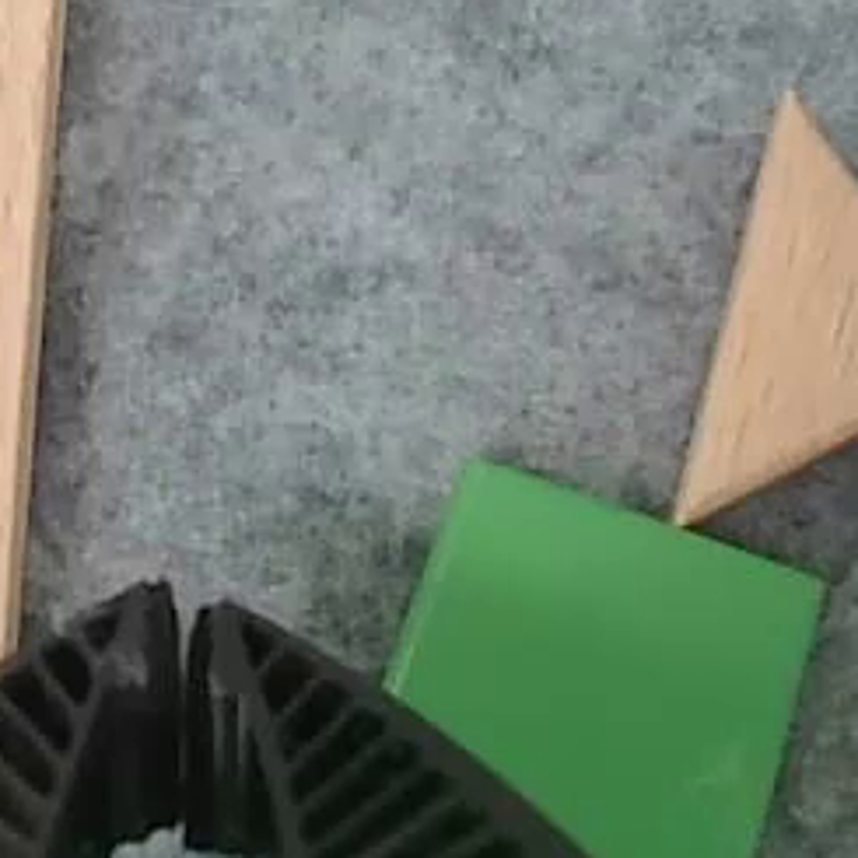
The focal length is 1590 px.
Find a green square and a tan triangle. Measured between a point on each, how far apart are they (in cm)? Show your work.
Green square: pixel (614, 656), depth ~ 14.7 cm
Tan triangle: pixel (842, 334), depth ~ 16.0 cm
Offset in the image plane ~ 4.0 cm
Depth offset = 16.0 - 14.7 = 1.3 cm
Distance = sqrt(offset in the image plane**2 + depth offset**2) = sqrt(4.0**2 + 1.3**2) = 4.2 cm
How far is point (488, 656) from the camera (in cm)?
14.7
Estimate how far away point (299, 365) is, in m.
0.17
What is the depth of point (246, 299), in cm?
16.7
